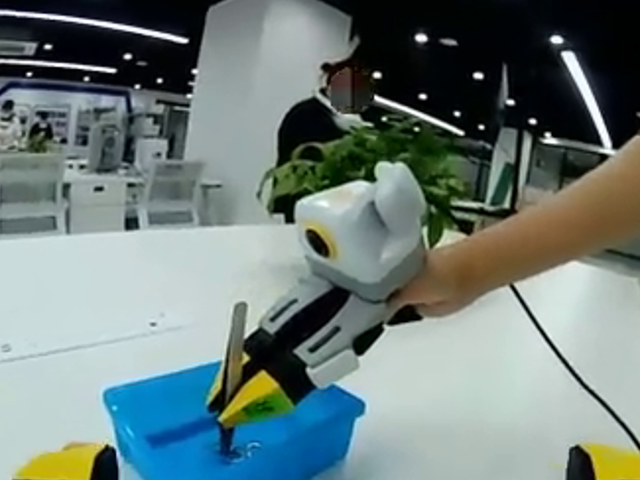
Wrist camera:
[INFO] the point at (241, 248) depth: 98.4 cm
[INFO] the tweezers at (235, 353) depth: 25.4 cm
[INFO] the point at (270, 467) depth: 23.4 cm
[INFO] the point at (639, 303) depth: 96.2 cm
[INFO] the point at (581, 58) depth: 362.5 cm
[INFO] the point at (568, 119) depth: 476.0 cm
